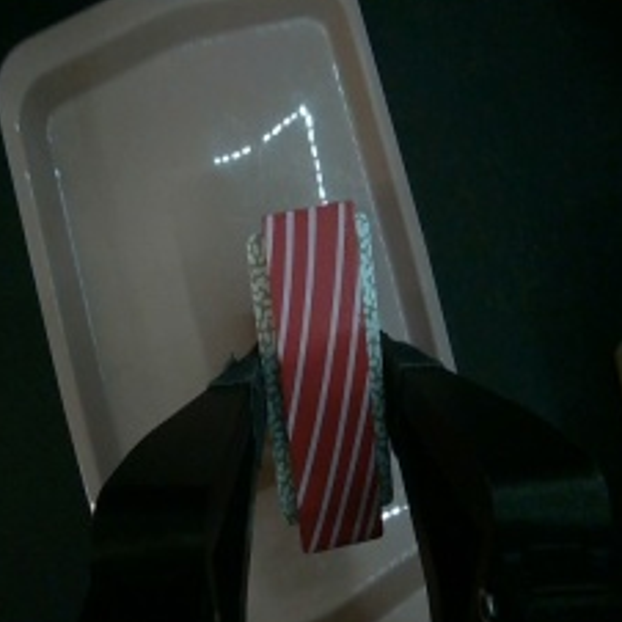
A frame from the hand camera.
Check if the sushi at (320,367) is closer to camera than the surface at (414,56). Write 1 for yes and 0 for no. 1
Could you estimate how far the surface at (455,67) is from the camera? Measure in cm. About 19.8 cm
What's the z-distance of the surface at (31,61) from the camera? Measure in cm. About 16.3 cm
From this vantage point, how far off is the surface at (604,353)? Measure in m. About 0.199 m
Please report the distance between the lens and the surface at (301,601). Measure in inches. About 6.9 in
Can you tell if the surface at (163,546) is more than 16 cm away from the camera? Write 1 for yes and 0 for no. 0
